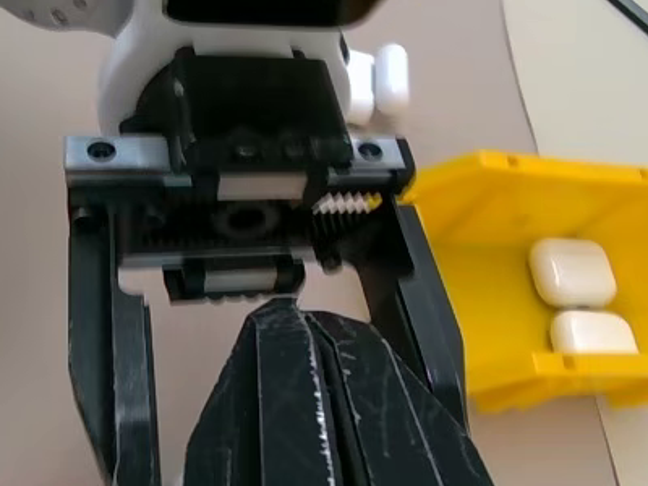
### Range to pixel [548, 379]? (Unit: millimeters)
Approximately 295mm.

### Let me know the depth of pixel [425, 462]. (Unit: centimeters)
Close to 6.3cm.

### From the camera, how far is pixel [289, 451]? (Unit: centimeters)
The depth is 6.1cm.

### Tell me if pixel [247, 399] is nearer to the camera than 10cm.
Yep.

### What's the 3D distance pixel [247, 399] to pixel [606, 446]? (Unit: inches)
Looks like 13.6in.

